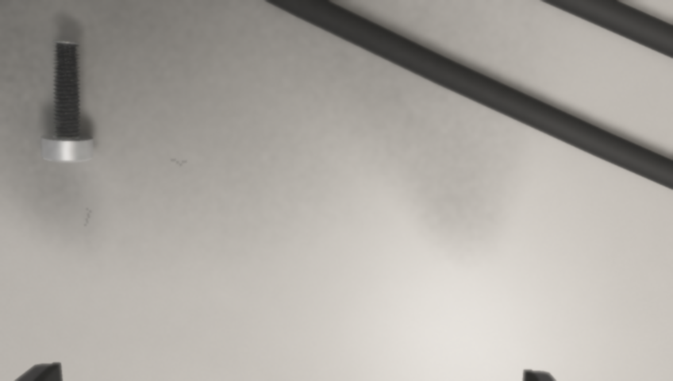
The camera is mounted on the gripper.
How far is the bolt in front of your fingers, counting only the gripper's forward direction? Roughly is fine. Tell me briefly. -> 3 cm more.
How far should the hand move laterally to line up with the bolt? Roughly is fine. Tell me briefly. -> Best guess: 5 cm left.
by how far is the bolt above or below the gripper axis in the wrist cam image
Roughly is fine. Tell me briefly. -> A correction of 5 cm up.
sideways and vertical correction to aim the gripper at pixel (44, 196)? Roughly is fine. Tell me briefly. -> You'd go 7 cm left and 3 cm up.
